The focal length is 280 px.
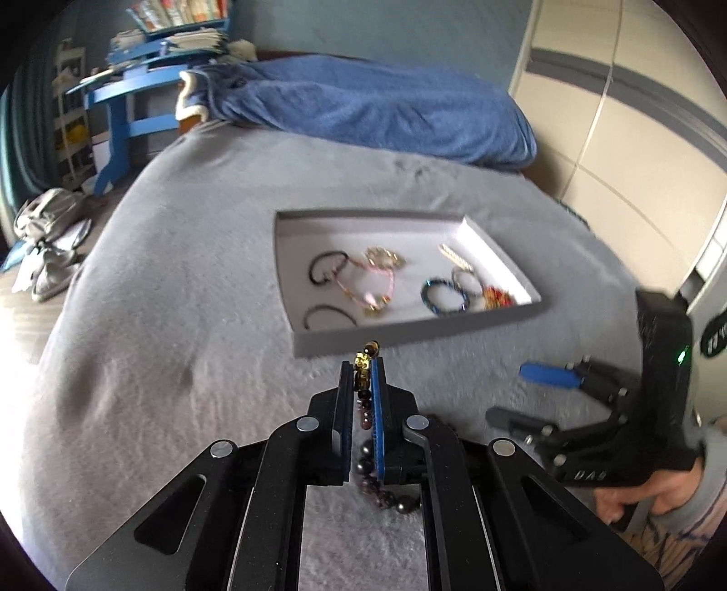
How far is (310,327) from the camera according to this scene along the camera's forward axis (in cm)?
24.8

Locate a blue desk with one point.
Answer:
(122,100)

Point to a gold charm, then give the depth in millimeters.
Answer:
(362, 364), 122 millimeters

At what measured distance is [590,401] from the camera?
0.770 ft

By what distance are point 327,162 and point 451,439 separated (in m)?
0.64

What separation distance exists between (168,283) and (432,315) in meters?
0.28

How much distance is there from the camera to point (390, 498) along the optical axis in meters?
0.15

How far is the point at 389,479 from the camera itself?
0.07 metres

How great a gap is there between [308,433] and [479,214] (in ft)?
1.93

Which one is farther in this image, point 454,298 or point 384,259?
point 384,259

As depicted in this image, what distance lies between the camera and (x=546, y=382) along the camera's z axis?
0.672 ft

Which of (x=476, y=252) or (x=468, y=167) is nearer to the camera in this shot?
(x=476, y=252)

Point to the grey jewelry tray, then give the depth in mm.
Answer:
(408, 332), 243 mm

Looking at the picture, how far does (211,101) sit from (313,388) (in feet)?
3.08

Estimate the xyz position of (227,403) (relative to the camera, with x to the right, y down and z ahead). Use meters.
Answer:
(-0.102, 0.077, 0.183)

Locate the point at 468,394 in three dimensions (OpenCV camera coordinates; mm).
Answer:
(93, 84, 228)

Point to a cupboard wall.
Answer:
(635, 137)

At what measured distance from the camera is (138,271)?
235 mm

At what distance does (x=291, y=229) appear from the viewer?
13.36 inches

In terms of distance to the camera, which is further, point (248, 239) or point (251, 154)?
point (251, 154)

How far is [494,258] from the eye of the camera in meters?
0.37
